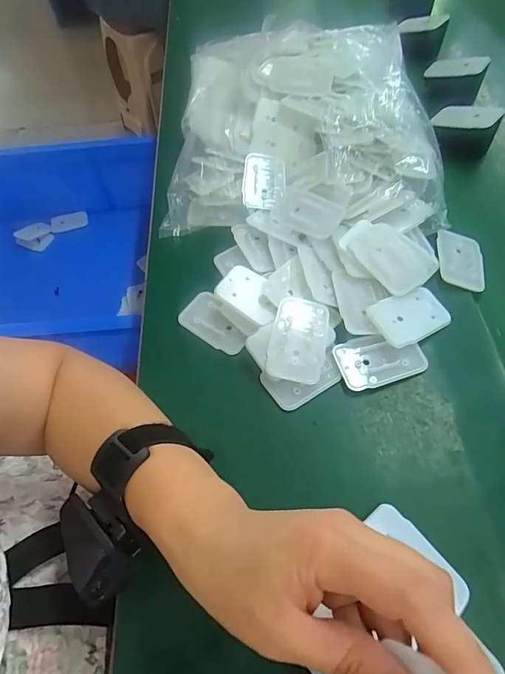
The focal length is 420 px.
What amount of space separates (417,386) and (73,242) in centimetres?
69.1

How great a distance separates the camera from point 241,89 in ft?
1.464

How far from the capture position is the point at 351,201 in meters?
0.396

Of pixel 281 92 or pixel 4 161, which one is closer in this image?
pixel 281 92

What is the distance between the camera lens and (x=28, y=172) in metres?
0.723

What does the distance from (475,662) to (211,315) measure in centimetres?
29.3

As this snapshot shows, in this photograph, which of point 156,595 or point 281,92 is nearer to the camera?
point 156,595

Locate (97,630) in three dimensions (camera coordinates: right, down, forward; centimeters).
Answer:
(-11.1, 21.1, 29.9)

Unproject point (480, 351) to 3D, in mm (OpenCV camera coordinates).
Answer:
(183, 12, 335)

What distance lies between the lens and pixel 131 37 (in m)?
1.216

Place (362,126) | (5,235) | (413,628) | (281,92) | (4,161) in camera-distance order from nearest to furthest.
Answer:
(413,628)
(362,126)
(281,92)
(4,161)
(5,235)

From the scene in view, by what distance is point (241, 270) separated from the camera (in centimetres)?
36.7

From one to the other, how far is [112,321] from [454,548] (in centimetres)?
42.6

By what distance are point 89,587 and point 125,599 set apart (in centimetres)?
6.8

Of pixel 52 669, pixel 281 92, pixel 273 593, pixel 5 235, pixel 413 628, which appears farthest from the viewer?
pixel 5 235

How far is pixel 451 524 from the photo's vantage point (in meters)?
0.278

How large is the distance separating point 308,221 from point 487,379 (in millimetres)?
206

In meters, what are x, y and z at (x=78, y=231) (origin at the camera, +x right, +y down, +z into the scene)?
(-0.328, -0.198, 0.785)

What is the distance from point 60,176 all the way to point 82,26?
4.580 ft

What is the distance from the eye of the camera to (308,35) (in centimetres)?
45.9

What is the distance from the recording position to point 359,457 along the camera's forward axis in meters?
0.308

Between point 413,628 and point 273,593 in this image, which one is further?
point 273,593

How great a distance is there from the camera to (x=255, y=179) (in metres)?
0.428
